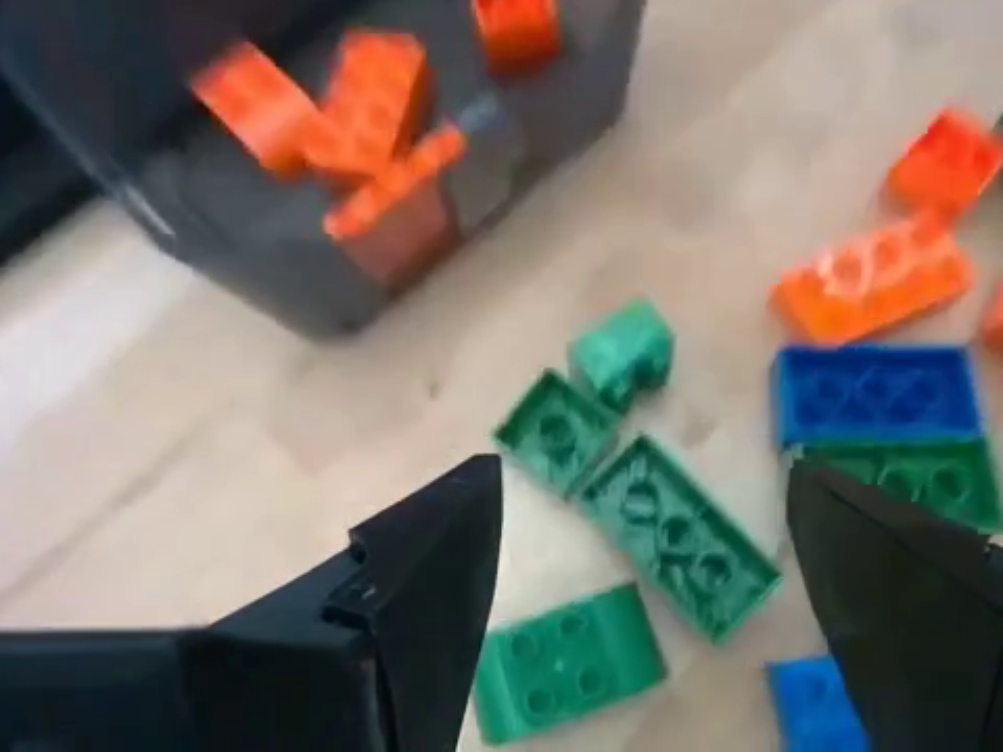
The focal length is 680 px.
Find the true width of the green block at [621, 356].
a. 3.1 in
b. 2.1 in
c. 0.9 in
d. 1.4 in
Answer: d
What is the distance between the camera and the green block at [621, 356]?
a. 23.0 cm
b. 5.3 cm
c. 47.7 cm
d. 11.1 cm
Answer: a
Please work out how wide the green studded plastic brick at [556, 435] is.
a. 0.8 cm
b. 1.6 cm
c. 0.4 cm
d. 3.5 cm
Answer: d
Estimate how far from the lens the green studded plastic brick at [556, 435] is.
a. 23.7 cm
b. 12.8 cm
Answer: a
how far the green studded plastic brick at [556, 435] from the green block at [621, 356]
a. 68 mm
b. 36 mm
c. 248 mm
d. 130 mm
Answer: b
